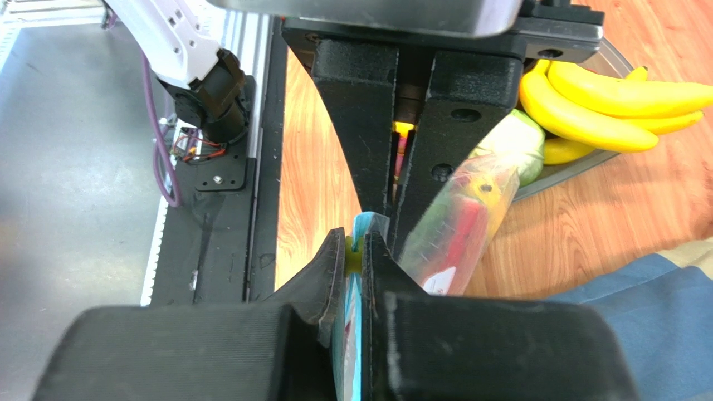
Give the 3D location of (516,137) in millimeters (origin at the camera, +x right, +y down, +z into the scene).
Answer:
(183, -69, 398)

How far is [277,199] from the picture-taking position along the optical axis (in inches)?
19.83

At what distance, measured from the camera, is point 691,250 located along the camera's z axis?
0.37 metres

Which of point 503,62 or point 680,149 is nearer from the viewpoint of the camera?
point 503,62

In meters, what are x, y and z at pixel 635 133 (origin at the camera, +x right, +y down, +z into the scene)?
(0.293, -0.068, 0.367)

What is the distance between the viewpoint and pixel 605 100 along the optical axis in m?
0.37

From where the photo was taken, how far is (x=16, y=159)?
548 millimetres

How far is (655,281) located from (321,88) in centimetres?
41.8

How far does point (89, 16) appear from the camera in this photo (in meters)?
0.67

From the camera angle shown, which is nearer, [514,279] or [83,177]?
[514,279]

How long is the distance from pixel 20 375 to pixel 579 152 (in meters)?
0.73

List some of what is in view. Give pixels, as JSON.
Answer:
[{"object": "thin light-blue zipper strip", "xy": [347, 343]}]

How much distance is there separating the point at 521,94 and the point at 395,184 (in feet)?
1.18

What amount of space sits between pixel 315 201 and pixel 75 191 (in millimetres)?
355

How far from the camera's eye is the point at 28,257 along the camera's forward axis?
48.4 cm

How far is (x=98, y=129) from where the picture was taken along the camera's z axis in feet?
1.84

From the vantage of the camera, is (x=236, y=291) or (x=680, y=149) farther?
(x=680, y=149)

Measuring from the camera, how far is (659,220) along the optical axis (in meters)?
0.45
